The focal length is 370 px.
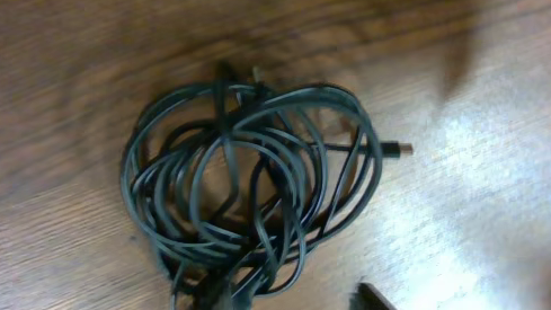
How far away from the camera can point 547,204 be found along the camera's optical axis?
25.0 centimetres

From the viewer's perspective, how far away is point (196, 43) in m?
0.17

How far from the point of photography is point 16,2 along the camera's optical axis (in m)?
0.15

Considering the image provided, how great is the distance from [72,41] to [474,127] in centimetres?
21.5

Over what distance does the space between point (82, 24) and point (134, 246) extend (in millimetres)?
104

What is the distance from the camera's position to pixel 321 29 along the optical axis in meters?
0.18

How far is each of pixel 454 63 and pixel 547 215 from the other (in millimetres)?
148

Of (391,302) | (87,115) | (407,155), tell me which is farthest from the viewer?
(391,302)

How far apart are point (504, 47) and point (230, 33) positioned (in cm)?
15.8

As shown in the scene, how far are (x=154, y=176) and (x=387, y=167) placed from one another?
0.13m

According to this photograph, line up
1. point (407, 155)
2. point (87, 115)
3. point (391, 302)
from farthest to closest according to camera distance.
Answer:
point (391, 302)
point (407, 155)
point (87, 115)

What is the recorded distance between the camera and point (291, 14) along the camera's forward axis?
174 millimetres

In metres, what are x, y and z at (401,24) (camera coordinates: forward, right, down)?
(0.188, 0.066, -0.068)

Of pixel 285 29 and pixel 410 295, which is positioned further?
pixel 410 295

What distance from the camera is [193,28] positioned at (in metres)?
0.17

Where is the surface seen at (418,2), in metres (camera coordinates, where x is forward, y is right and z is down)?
(0.187, 0.074, -0.079)

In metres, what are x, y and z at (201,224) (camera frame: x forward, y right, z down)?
(0.178, -0.035, 0.034)

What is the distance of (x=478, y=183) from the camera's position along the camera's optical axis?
0.23 metres

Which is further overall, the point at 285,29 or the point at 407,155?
the point at 407,155

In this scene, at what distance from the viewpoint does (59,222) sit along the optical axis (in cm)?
17.5

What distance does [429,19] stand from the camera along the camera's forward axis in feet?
0.63

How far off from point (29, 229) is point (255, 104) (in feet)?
0.39

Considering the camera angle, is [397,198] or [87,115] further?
[397,198]
